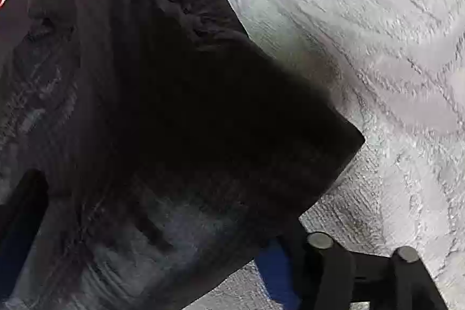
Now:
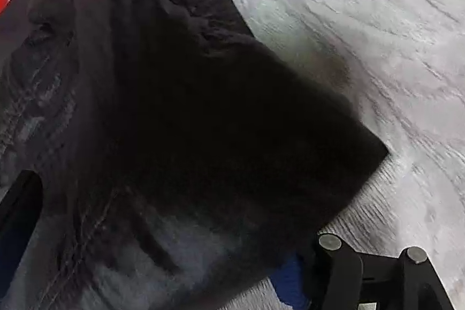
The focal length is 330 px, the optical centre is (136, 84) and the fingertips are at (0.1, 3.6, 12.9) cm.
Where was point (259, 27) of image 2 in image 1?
[252, 25]
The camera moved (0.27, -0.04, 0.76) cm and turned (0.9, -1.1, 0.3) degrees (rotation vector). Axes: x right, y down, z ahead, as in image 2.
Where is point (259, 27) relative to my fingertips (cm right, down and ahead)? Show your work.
Same point in image 1: (252, 25)
Lens distortion: small
Corrected for the turn = (252, 25) rotated by (-0.9, 1.1, -0.3) degrees = (259, 29)
Disparity in y = 29 - 27 = 2 px, too small to triangulate
Depth by eye: about 13.6 cm
Right of the camera: about 5.4 cm
Down from the camera: about -2.5 cm
Offset = (right, down, depth) - fingertips = (5.4, -2.5, 13.6) - (0.1, 3.6, 12.9) = (5.3, -6.1, 0.7) cm
Between the fingers? no
